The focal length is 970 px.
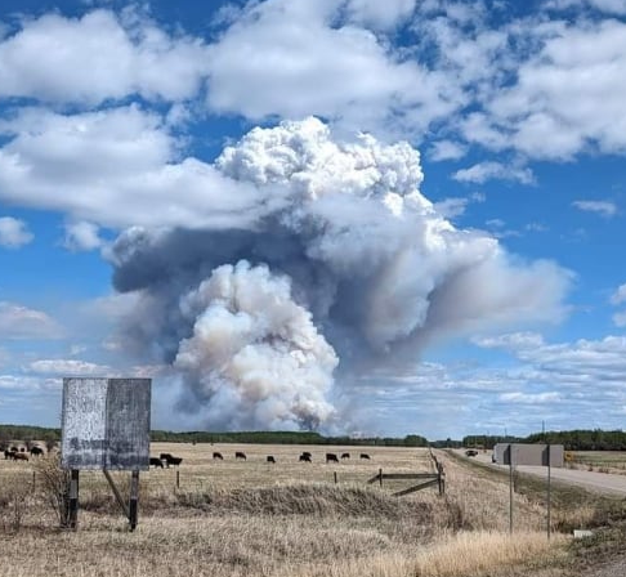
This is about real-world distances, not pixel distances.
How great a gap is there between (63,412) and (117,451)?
1.78m

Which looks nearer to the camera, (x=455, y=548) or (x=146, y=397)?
(x=455, y=548)

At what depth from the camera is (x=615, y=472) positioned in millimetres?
71705

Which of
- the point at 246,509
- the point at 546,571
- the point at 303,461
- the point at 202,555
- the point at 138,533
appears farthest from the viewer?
the point at 303,461

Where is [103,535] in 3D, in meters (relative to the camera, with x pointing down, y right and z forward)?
(5.93, -5.02, 22.87)

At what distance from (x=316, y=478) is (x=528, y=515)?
38.3 ft

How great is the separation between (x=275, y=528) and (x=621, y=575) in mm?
10888

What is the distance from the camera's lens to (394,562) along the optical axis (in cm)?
1707

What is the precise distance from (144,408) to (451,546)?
1026cm

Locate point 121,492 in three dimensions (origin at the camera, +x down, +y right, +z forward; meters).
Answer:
(7.10, -6.64, 33.19)

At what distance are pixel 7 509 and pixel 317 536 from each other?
9902mm

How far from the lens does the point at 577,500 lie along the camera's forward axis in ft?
134

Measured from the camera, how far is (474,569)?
16.6 metres

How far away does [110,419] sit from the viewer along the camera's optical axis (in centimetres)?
2572

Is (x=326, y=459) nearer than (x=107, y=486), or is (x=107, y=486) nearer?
(x=107, y=486)

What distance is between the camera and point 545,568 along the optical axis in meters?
17.1

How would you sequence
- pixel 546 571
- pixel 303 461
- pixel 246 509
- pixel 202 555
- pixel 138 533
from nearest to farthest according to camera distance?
pixel 546 571 → pixel 202 555 → pixel 138 533 → pixel 246 509 → pixel 303 461

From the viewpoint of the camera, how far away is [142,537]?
22455 millimetres

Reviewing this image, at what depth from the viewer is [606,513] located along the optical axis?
105 feet

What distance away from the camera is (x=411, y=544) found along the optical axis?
24207mm

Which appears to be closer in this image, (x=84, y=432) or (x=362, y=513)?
(x=84, y=432)

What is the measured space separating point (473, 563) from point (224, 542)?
6644 millimetres

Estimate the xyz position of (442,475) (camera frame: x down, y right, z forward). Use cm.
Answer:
(694, 477, 3569)
